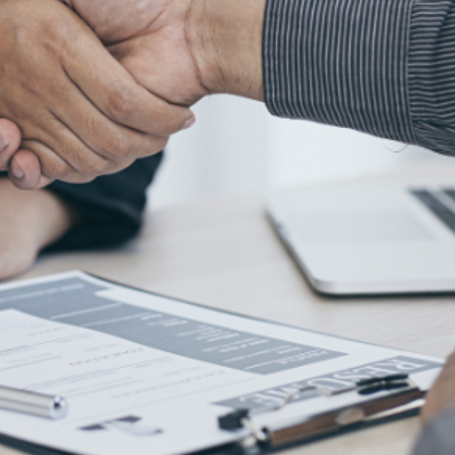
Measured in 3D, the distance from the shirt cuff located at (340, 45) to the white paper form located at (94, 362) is 29.2 cm.
